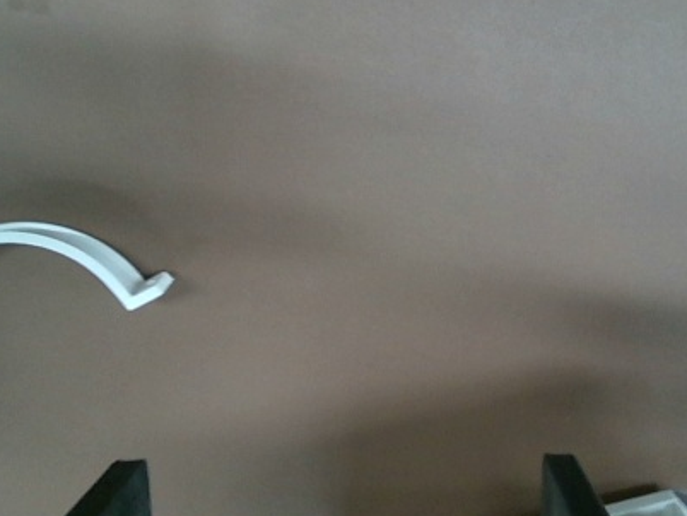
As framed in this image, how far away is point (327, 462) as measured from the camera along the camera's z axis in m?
0.496

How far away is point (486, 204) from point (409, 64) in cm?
10.6

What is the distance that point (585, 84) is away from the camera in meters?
0.412

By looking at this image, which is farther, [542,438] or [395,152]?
[542,438]

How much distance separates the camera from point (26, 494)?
1.630 feet

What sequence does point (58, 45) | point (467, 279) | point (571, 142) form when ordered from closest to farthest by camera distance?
point (58, 45) → point (571, 142) → point (467, 279)

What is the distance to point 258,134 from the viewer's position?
16.46 inches

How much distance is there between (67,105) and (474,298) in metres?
0.290

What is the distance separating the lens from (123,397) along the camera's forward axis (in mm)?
475

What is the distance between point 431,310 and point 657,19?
24.1cm

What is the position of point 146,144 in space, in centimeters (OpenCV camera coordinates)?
(-12.2, -7.1, 41.9)

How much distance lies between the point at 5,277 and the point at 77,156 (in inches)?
3.76

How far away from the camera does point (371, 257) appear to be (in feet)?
1.464

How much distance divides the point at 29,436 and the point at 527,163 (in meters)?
0.390

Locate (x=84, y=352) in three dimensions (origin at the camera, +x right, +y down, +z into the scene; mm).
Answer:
(-174, 63, 463)

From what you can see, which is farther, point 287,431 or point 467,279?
point 287,431

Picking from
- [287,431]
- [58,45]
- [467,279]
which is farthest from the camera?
[287,431]

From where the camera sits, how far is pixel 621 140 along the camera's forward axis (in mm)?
424

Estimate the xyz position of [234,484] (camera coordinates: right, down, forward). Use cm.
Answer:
(-7.8, 16.5, 50.0)

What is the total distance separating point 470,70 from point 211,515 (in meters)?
0.369

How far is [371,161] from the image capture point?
0.425 metres

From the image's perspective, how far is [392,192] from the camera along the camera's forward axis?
43.2 cm

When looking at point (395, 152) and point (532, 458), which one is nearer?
point (395, 152)
